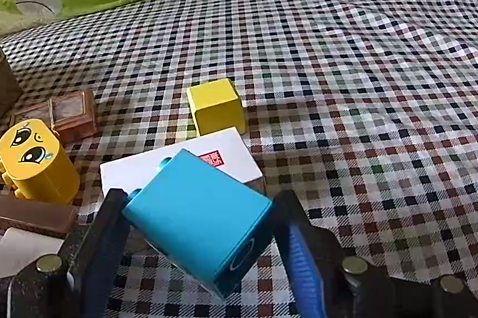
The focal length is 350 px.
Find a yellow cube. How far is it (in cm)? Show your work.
Location: (215, 105)
Opposite edges: (192, 116), (241, 103)
Size in pixels = √((241 - 192)² + (116 - 103)²) = 51 px
Real size ≈ 3.0 cm
Depth = focal length · real size / size in pixels = 350 · 3.0 / 51 = 20.6 cm
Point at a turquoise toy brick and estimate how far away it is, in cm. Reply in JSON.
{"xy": [200, 216], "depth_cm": 10.0}
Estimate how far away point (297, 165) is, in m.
0.19
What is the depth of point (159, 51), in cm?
32.2
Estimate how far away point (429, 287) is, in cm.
6.5
